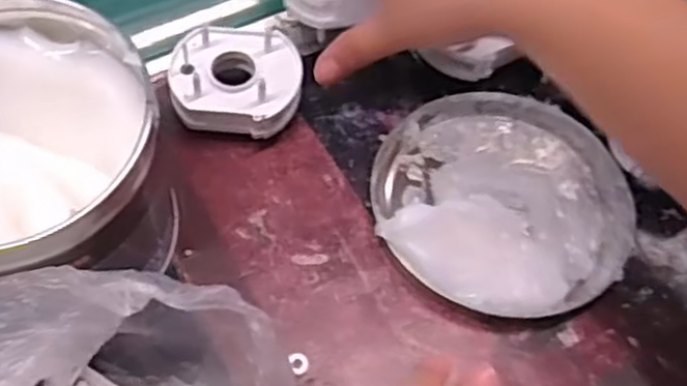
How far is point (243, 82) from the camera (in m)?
0.389
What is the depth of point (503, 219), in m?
0.363
